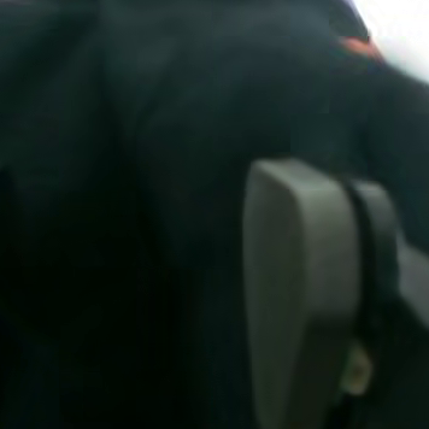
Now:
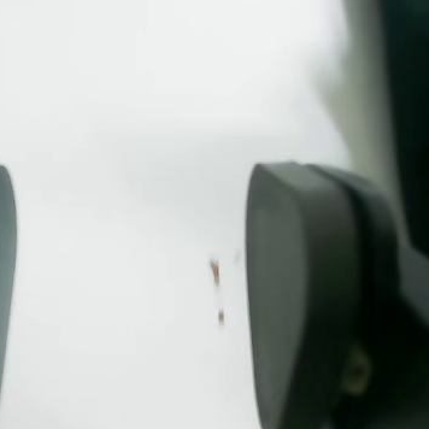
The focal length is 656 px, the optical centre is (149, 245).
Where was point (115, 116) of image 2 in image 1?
out of view
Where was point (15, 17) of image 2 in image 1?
out of view
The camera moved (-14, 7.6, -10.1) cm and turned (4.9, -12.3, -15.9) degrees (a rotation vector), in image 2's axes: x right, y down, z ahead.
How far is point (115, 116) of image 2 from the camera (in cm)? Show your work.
In image 1: out of view, so can't triangulate
Depth by eye ≈ 23.8 cm
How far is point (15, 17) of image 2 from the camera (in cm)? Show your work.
In image 1: out of view, so can't triangulate
Depth by eye ≈ 23.3 cm
